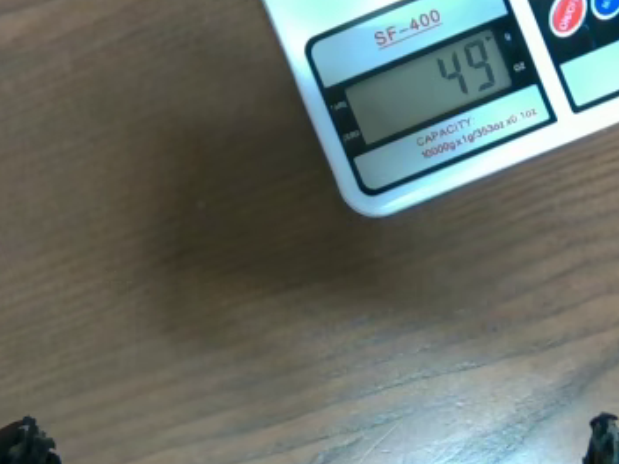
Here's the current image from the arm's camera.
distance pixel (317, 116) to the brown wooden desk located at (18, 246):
118 millimeters.
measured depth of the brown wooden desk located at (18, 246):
209 millimeters.
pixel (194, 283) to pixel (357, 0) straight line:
110 millimeters.
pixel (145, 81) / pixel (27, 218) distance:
66 millimeters.
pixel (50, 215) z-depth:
209 millimeters.
